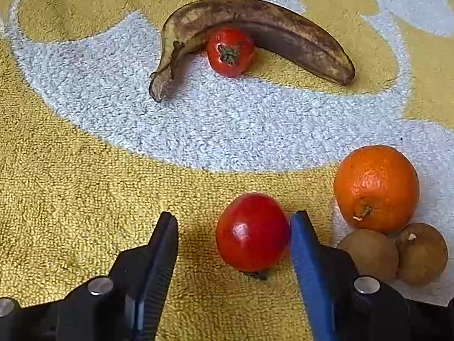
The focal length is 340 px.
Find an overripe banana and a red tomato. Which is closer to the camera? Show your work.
Overripe banana: at (275, 28), depth ~ 20.1 cm
Red tomato: at (253, 226), depth ~ 11.3 cm
Depths: 11.3 < 20.1
Closer to the camera: red tomato
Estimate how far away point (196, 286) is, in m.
0.119
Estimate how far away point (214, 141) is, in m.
0.165
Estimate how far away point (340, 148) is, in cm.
17.5
